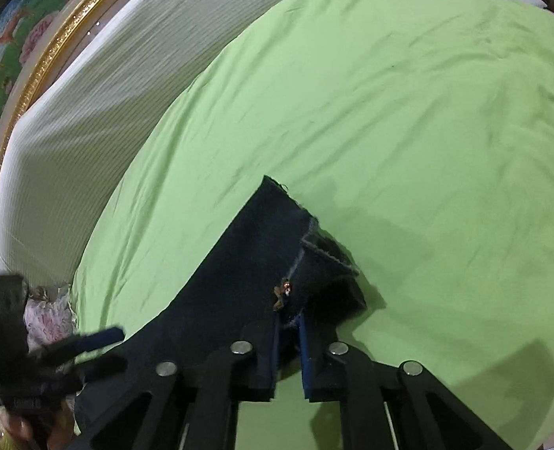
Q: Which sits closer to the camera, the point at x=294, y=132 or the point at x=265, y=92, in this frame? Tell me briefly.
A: Going with the point at x=294, y=132.
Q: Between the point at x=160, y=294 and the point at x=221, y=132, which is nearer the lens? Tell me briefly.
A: The point at x=160, y=294, I think.
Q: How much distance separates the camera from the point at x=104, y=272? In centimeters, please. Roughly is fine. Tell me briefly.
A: The depth is 39 centimeters.
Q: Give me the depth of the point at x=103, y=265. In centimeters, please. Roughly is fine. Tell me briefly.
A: Roughly 40 centimeters.
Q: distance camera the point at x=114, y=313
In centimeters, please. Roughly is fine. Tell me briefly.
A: The depth is 33 centimeters.
